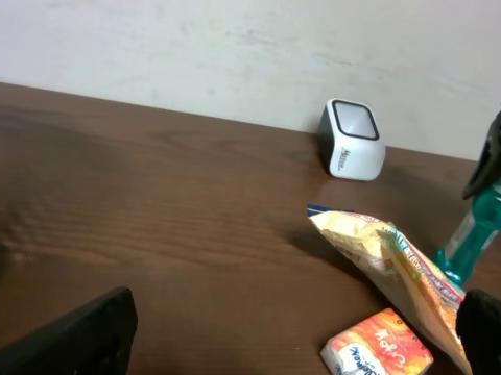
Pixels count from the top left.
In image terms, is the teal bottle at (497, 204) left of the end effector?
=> no
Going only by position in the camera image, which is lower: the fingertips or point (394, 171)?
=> the fingertips
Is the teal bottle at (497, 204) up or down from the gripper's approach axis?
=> down
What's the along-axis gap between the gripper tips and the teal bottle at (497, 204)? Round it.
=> 19 centimeters
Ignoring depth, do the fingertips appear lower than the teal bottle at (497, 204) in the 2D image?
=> yes
